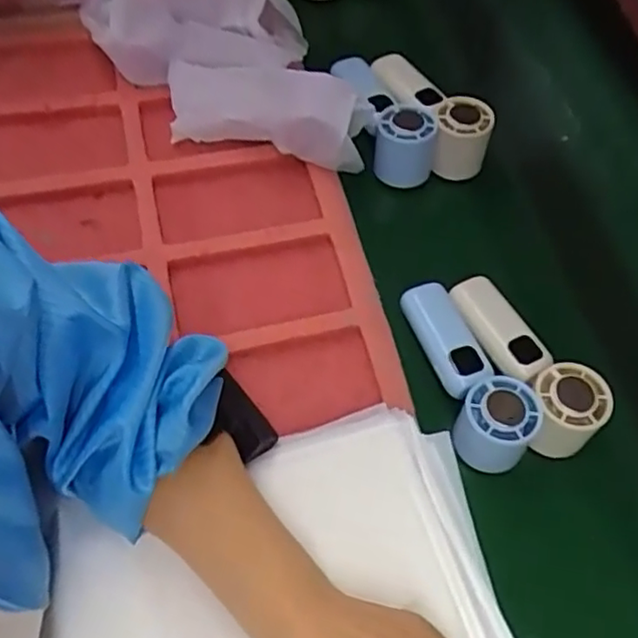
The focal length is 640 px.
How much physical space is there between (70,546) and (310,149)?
35.2cm

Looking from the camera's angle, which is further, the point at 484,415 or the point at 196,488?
the point at 484,415

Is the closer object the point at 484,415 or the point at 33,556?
the point at 33,556

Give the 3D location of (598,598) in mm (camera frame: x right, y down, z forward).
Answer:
(195, 195, 445)

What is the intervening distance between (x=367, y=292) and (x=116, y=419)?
243 mm

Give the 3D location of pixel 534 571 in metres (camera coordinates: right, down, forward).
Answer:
(0.156, 0.182, 0.460)

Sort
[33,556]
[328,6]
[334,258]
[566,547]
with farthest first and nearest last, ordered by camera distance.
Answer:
[328,6] → [334,258] → [566,547] → [33,556]

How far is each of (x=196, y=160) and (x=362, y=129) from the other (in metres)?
0.150

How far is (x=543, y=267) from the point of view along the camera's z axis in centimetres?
63.5

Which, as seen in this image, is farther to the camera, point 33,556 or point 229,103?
point 229,103

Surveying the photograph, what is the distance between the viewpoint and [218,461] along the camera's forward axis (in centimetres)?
39.2

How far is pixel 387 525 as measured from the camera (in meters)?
0.416

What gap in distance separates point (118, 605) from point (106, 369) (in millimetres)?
147

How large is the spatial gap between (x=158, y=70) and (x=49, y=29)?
0.126m

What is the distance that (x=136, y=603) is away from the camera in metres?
0.385

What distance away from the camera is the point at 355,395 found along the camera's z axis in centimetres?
48.2

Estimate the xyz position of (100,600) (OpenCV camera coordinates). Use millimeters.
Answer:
(-131, 169, 384)

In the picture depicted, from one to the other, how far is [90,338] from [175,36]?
1.130ft

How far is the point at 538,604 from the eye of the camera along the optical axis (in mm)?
450

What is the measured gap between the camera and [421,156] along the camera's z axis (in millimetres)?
569

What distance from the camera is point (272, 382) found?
49.1cm

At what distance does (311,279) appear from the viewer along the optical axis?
0.520 metres

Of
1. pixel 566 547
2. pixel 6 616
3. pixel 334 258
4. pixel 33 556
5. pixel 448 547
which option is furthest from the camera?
pixel 334 258
